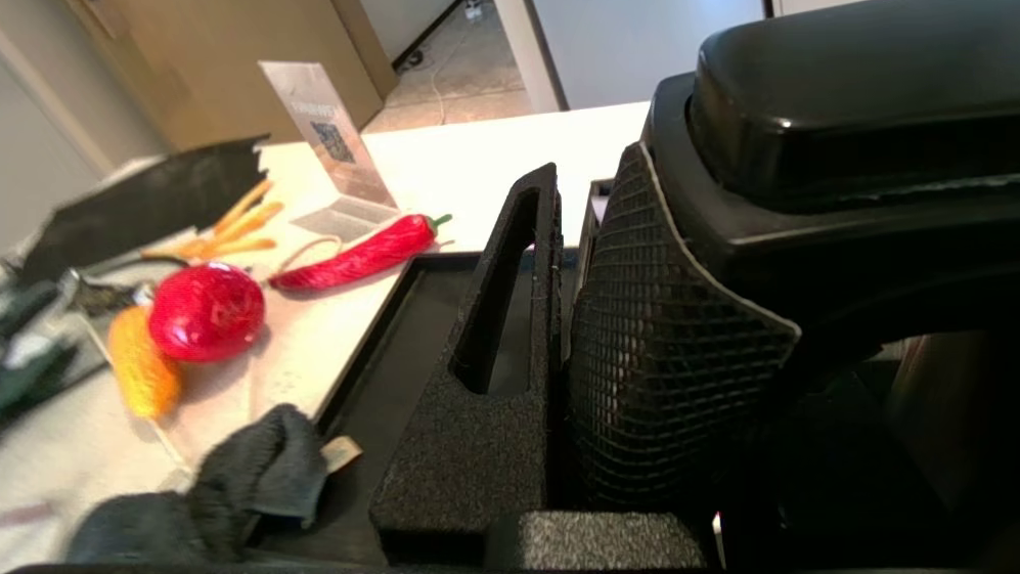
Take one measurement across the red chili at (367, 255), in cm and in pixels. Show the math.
Physical span ~ 15.3 cm
Edges: (291, 291), (451, 217)
Span in pixels = sqrt((451 - 291)**2 + (291 - 217)**2) = 176 px
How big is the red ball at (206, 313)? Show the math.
Physical span ~ 7.3 cm
Edges: (206, 264), (206, 361)
Span in pixels = 361 - 264 = 97 px
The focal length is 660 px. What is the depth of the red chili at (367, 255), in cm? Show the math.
Distance from the camera = focal length * physical span / span in pixels = 660 * 15.3 / 176 = 57.4 cm
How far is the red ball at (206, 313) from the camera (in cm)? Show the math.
Distance from the camera = focal length * physical span / span in pixels = 660 * 7.3 / 97 = 49.7 cm
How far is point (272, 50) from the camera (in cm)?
256.8
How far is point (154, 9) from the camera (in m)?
2.143
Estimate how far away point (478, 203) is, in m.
0.603
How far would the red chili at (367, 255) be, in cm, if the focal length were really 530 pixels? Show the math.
Distance from the camera = focal length * physical span / span in pixels = 530 * 15.3 / 176 = 46.1 cm
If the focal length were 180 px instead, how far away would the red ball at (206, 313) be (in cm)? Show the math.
Distance from the camera = focal length * physical span / span in pixels = 180 * 7.3 / 97 = 13.5 cm
